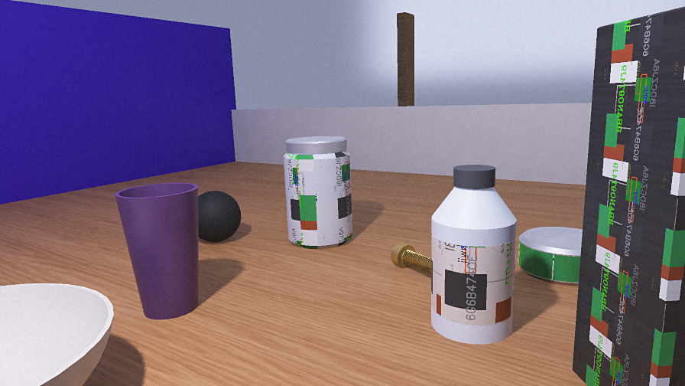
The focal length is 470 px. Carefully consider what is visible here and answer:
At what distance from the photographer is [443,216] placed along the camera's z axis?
0.342 m

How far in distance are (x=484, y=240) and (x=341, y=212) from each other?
0.258 meters

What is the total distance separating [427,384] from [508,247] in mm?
110

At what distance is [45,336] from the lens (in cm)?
33.1

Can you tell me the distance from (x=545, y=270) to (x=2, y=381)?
0.440m

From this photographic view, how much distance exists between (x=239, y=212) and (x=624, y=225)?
0.454m

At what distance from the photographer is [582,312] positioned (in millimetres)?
290

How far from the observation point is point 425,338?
0.351 m

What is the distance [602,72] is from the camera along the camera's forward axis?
25.9 cm

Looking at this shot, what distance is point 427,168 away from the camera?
3.448 feet

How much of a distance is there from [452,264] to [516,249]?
23.8cm

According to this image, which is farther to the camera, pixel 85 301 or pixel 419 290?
pixel 419 290

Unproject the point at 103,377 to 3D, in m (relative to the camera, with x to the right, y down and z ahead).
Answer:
(-0.162, 0.125, 0.317)

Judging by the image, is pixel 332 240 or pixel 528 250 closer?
pixel 528 250

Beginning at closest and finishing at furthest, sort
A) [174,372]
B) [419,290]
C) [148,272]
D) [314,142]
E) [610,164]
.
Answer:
[610,164] → [174,372] → [148,272] → [419,290] → [314,142]

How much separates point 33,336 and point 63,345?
0.095 ft

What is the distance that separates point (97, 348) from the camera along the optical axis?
259 mm

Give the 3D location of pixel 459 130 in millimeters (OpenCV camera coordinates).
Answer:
(249, -133, 994)

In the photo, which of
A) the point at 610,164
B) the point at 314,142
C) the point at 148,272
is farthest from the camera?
the point at 314,142

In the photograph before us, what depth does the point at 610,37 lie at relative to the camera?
250mm

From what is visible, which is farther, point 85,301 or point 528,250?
point 528,250

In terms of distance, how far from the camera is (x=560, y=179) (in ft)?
2.960

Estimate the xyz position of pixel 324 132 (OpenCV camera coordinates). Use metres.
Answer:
(-0.046, -0.155, 1.190)
